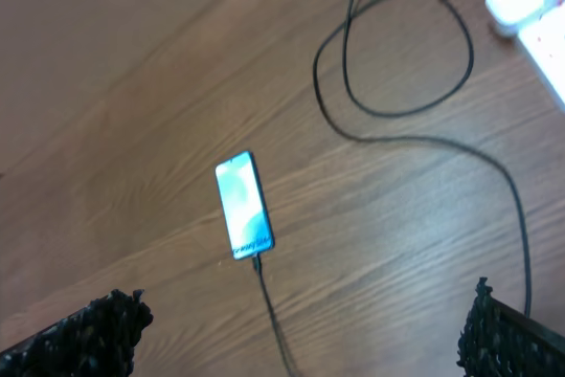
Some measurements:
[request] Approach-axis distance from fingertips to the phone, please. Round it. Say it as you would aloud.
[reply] Forty centimetres.
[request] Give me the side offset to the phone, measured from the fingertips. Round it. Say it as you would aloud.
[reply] Left: ten centimetres.
